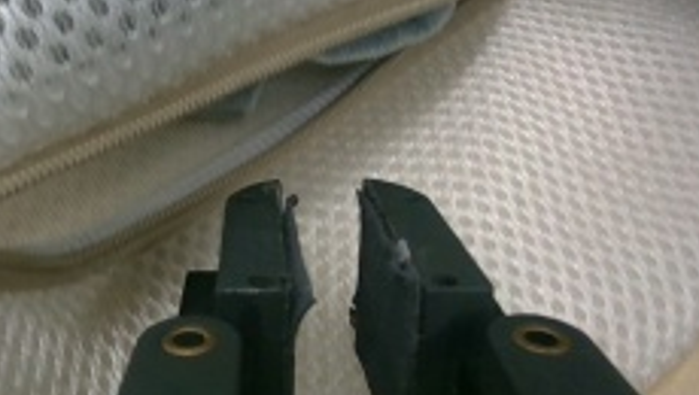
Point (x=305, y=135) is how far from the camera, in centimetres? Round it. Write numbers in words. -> Thirteen centimetres
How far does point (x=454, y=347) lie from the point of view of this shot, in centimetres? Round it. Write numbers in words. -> Eight centimetres
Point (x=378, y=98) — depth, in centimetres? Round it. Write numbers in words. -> Fifteen centimetres
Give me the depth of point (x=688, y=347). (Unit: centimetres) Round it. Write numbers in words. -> Thirteen centimetres
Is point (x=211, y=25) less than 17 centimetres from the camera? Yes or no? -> Yes
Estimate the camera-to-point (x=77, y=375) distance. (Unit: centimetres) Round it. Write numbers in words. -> Nine centimetres
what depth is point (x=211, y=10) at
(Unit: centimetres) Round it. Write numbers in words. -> Eleven centimetres
